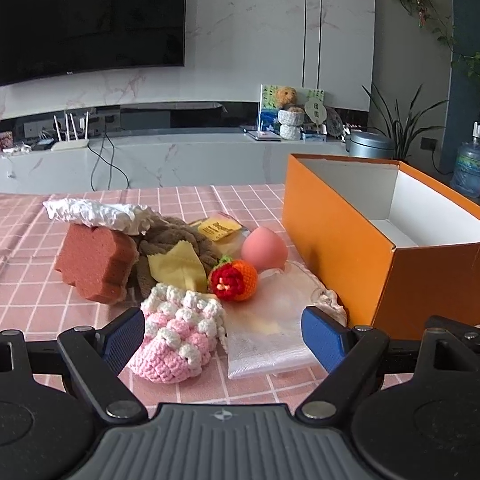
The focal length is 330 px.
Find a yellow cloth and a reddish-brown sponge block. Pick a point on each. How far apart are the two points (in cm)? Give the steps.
Yellow cloth: at (176, 266), depth ≈ 33.2 cm
Reddish-brown sponge block: at (96, 263), depth ≈ 30.5 cm
Gap across the image ≈ 7.6 cm
Depth gap = 33.2 - 30.5 = 2.7 cm
Straight-line distance = sqrt(gap across the image^2 + depth gap^2) = sqrt(7.6^2 + 2.7^2) = 8.1 cm
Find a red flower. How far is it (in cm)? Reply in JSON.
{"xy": [233, 280], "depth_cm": 30.5}
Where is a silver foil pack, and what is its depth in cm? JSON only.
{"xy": [96, 214], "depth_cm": 30.6}
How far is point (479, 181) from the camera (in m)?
1.902
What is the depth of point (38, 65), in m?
1.370
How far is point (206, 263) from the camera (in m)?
0.354
